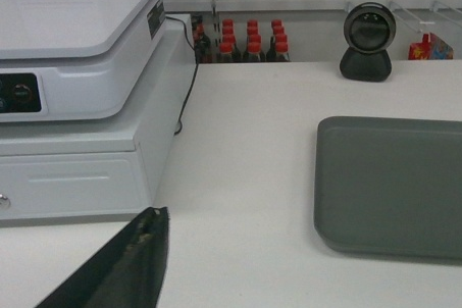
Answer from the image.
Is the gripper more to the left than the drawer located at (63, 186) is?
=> No.
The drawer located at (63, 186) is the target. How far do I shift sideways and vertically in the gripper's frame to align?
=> Left 22.5cm, down 18.6cm.
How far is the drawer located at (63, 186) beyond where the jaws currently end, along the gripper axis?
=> About 24.0cm.
